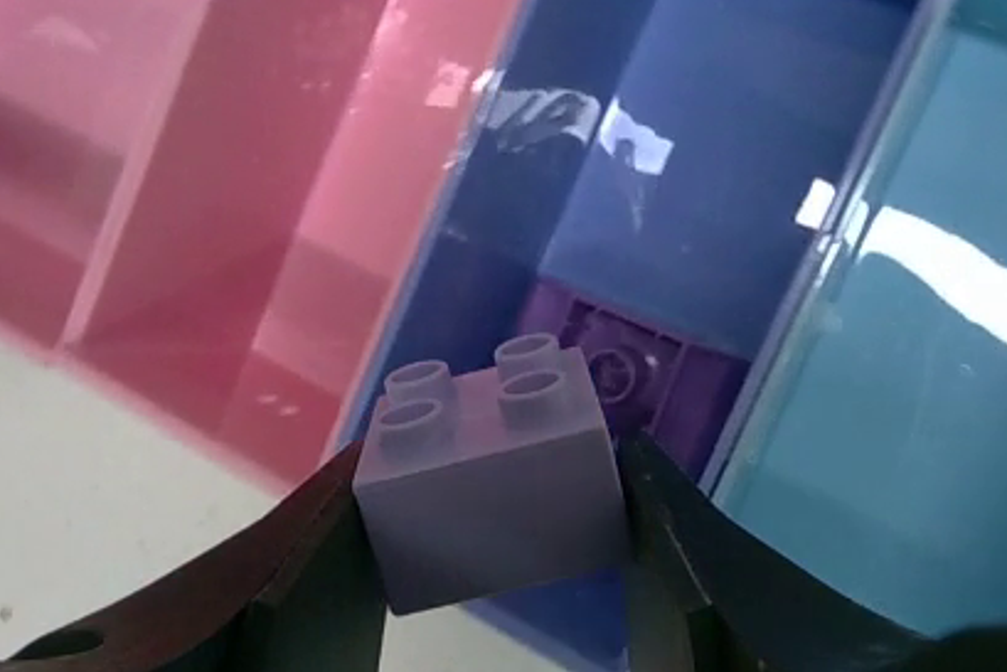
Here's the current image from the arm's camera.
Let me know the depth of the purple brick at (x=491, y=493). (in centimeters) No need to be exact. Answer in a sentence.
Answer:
The camera sees the purple brick at (x=491, y=493) at a depth of 12 centimetres.
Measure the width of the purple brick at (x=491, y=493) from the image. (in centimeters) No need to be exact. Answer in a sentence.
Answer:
The real-world width of the purple brick at (x=491, y=493) is close to 3 centimetres.
